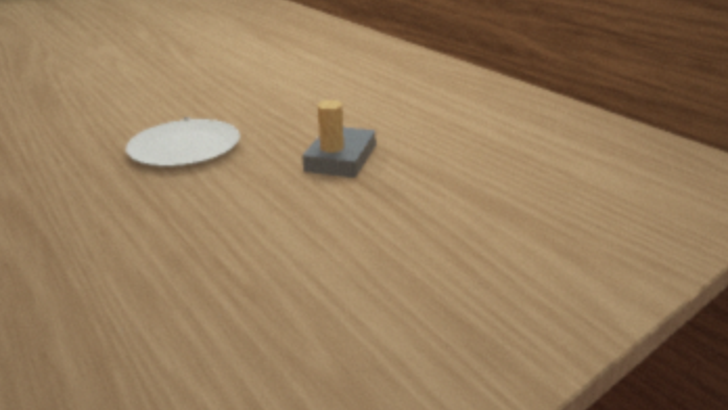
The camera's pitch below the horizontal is 31 deg.
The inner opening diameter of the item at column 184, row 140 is 0.127 metres.
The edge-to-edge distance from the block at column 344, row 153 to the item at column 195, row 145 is 0.098 metres.
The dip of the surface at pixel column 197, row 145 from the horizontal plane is 1 deg.
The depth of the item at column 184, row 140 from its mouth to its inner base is 0.007 metres.
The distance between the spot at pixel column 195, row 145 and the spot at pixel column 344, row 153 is 0.198 metres.
